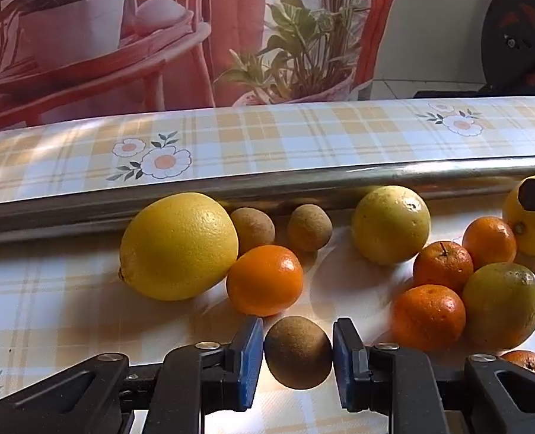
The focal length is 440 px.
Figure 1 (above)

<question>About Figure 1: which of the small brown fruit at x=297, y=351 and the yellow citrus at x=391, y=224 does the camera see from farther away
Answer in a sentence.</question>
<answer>Of the two, the small brown fruit at x=297, y=351 and the yellow citrus at x=391, y=224, the farther is the yellow citrus.</answer>
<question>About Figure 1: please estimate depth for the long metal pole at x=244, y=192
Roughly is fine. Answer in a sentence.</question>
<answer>The camera sees the long metal pole at x=244, y=192 at a depth of 265 millimetres.</answer>
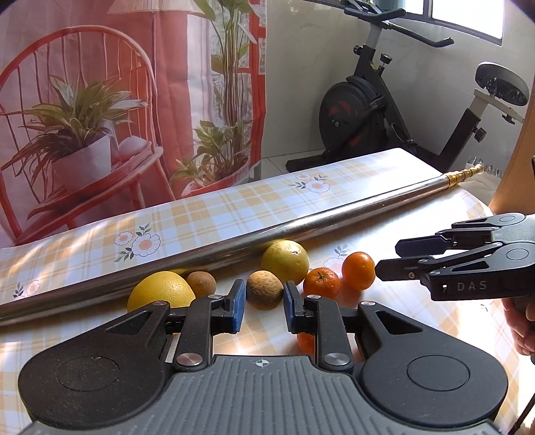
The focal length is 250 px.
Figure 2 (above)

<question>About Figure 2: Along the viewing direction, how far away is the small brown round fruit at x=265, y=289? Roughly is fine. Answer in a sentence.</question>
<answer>From the lens, the small brown round fruit at x=265, y=289 is about 148 millimetres away.</answer>
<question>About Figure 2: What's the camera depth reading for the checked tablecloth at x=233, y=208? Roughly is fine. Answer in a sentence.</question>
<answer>The checked tablecloth at x=233, y=208 appears at a camera distance of 344 millimetres.</answer>
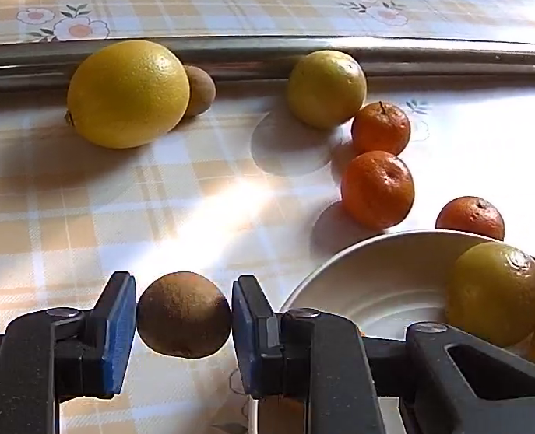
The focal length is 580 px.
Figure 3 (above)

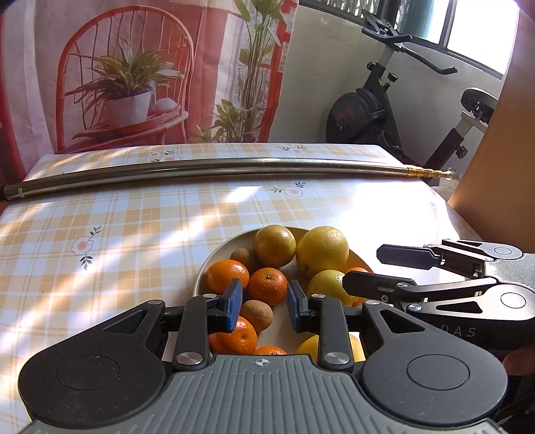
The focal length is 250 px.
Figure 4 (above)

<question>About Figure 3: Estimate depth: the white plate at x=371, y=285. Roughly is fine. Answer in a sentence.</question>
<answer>The white plate at x=371, y=285 is at a depth of 254 millimetres.</answer>
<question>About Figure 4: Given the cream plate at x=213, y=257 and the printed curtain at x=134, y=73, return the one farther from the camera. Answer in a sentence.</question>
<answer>Of the pair the cream plate at x=213, y=257 and the printed curtain at x=134, y=73, the one farther out is the printed curtain.</answer>
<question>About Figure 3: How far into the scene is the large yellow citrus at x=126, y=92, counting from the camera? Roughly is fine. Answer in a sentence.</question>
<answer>Looking through the camera, the large yellow citrus at x=126, y=92 is about 265 millimetres away.</answer>
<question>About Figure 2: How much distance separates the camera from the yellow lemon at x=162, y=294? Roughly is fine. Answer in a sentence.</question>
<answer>The yellow lemon at x=162, y=294 appears at a camera distance of 181 millimetres.</answer>
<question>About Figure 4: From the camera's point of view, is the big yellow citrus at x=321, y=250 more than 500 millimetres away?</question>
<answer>Nope</answer>
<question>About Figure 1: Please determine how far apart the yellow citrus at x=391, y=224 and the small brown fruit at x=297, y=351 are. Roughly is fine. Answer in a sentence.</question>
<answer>The straight-line distance between the yellow citrus at x=391, y=224 and the small brown fruit at x=297, y=351 is 127 millimetres.</answer>
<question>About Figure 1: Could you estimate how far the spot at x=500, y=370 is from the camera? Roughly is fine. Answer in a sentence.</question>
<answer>The spot at x=500, y=370 appears at a camera distance of 83 millimetres.</answer>
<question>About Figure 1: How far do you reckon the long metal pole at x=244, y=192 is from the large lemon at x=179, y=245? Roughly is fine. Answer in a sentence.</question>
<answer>In the real scene, the long metal pole at x=244, y=192 and the large lemon at x=179, y=245 are separated by 67 millimetres, point to point.</answer>
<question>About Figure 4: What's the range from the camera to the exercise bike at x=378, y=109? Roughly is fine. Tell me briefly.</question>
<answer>The exercise bike at x=378, y=109 sits 1058 millimetres from the camera.</answer>
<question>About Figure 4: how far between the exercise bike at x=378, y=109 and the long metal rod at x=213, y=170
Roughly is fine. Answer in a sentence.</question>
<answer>Measured in 3D, the distance from the exercise bike at x=378, y=109 to the long metal rod at x=213, y=170 is 1060 millimetres.</answer>
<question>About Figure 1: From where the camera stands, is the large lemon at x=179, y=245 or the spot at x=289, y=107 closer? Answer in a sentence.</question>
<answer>When the large lemon at x=179, y=245 and the spot at x=289, y=107 are compared by distance to the camera, the closer is the large lemon at x=179, y=245.</answer>
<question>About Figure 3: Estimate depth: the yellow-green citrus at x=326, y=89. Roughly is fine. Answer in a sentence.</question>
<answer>Along the camera's viewing axis, the yellow-green citrus at x=326, y=89 is 326 millimetres out.</answer>
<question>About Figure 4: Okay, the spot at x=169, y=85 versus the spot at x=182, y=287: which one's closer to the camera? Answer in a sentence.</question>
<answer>Between the spot at x=169, y=85 and the spot at x=182, y=287, the one closer to the camera is the spot at x=182, y=287.</answer>
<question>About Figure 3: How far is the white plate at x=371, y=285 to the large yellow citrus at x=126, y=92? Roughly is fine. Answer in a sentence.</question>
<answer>The distance of the white plate at x=371, y=285 from the large yellow citrus at x=126, y=92 is about 143 millimetres.</answer>
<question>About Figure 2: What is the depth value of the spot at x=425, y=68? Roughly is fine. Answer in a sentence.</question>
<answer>In camera coordinates, the spot at x=425, y=68 has a depth of 840 millimetres.</answer>
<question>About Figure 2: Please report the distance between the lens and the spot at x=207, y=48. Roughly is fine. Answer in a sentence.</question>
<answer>Measured from the camera, the spot at x=207, y=48 is 547 millimetres away.</answer>
